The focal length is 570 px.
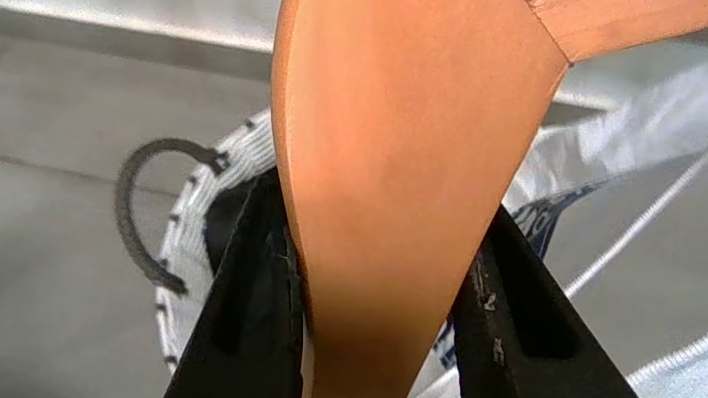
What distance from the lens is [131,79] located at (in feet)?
3.107

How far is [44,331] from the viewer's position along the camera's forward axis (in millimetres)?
757

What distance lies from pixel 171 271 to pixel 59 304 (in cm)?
40.9

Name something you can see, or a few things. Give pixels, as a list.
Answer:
- wooden hanger (411, 103)

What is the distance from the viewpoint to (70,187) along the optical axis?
858 mm

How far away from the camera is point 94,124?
2.984 feet

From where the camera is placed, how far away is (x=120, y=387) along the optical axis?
2.367 ft

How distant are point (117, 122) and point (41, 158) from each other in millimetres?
129

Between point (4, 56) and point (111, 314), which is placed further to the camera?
point (4, 56)

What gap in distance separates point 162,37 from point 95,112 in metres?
0.163

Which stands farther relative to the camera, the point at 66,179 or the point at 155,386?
the point at 66,179

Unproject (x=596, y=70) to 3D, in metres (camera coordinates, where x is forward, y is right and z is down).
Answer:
(0.772, 0.316, -0.168)

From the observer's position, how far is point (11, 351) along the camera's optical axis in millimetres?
745

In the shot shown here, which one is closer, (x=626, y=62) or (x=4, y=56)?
(x=626, y=62)

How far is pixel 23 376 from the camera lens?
73.0 cm

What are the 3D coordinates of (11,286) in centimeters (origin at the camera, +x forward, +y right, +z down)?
(78.7, -48.1, 12.3)

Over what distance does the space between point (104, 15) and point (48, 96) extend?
0.168 meters

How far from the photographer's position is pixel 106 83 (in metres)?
0.945
